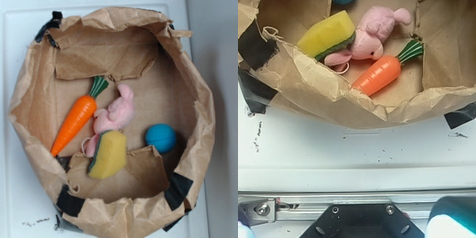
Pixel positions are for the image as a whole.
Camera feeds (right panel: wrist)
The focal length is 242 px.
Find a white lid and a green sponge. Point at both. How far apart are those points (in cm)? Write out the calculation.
White lid: at (357, 153), depth ≈ 27.5 cm
Green sponge: at (326, 35), depth ≈ 24.0 cm
Offset in the image plane ≈ 12.6 cm
Depth offset = 27.5 - 24.0 = 3.5 cm
Straight-line distance = √(offset in the image plane² + depth offset²) = √(12.6² + 3.5²) = 13.1 cm
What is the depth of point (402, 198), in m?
0.271
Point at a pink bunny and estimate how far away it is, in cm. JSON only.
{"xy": [373, 30], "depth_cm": 24.8}
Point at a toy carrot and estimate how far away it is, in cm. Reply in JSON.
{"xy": [380, 73], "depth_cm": 26.3}
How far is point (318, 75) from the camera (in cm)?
16.6
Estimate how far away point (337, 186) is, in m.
0.274
